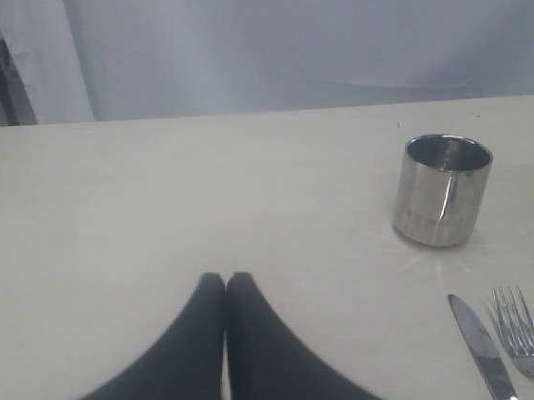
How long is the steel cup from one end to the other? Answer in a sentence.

At its longest, the steel cup measures roughly 3.9 in.

